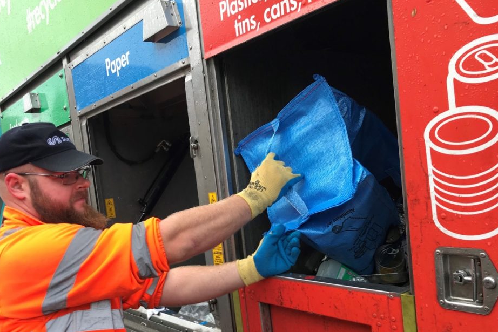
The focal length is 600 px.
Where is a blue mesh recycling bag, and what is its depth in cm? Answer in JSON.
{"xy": [331, 173], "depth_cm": 135.1}
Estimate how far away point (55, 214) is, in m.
1.470
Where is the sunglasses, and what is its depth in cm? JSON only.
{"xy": [62, 176], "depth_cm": 148.0}
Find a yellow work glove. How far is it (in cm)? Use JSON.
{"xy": [268, 184], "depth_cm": 142.0}
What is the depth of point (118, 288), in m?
1.314
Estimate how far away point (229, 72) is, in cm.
155.8
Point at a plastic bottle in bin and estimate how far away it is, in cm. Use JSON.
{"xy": [337, 271], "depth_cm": 145.6}
